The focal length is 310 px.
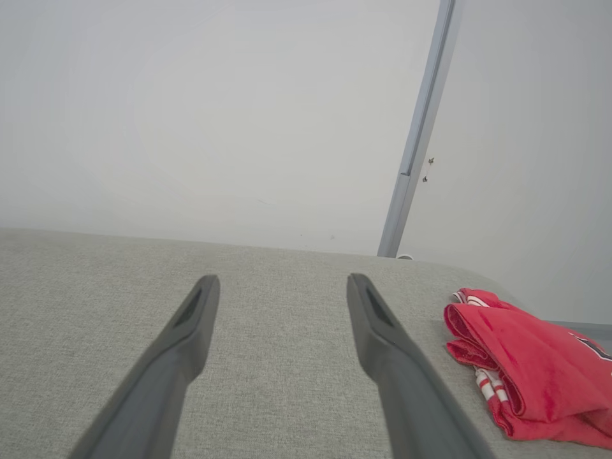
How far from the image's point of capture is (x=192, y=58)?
51.8cm

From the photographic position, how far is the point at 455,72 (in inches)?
24.25

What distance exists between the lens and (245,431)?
219 millimetres

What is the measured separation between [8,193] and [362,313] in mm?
783

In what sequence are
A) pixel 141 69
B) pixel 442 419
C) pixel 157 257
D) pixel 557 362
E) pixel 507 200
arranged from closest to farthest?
pixel 442 419
pixel 557 362
pixel 157 257
pixel 141 69
pixel 507 200

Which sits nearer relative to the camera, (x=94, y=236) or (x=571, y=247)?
(x=94, y=236)

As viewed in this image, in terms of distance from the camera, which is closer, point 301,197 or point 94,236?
point 94,236

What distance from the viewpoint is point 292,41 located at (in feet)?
1.74

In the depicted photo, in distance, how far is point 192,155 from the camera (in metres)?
0.59

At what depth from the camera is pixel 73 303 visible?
0.975 feet

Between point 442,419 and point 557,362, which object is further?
point 557,362

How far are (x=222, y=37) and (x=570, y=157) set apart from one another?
0.75 m

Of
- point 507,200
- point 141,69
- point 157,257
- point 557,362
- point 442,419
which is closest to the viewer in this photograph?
point 442,419

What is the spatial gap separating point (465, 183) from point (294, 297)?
53.3 centimetres

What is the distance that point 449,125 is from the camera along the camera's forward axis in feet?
2.16

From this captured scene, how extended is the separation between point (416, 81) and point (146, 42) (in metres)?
0.47

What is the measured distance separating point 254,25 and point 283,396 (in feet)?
1.76

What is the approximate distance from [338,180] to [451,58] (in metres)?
0.29

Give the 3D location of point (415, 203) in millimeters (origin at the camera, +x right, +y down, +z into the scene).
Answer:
(240, -58, 727)

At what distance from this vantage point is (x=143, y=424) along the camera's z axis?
0.06 m

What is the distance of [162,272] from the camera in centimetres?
37.0

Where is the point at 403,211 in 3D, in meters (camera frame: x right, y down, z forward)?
(0.211, -0.038, 0.716)

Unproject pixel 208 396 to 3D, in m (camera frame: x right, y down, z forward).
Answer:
(-0.074, 0.127, 0.235)
